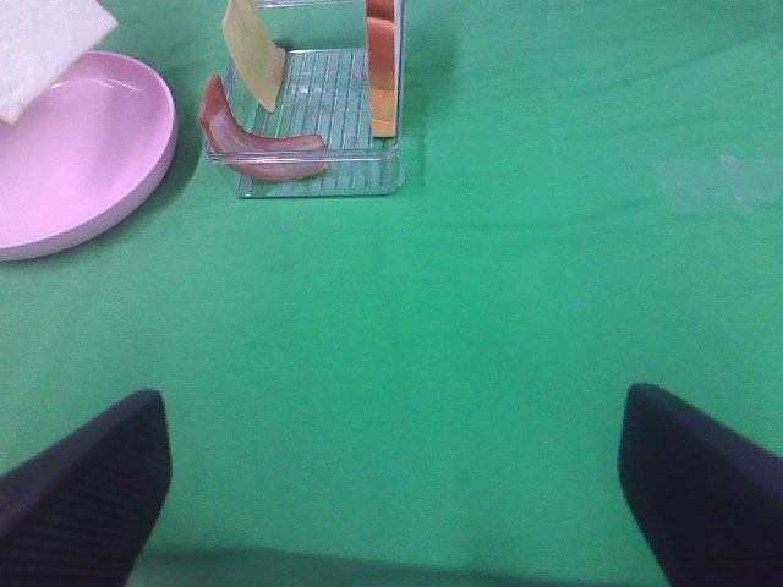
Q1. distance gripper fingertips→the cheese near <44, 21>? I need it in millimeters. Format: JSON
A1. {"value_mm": 386}

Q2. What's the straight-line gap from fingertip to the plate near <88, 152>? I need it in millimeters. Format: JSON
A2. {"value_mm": 424}

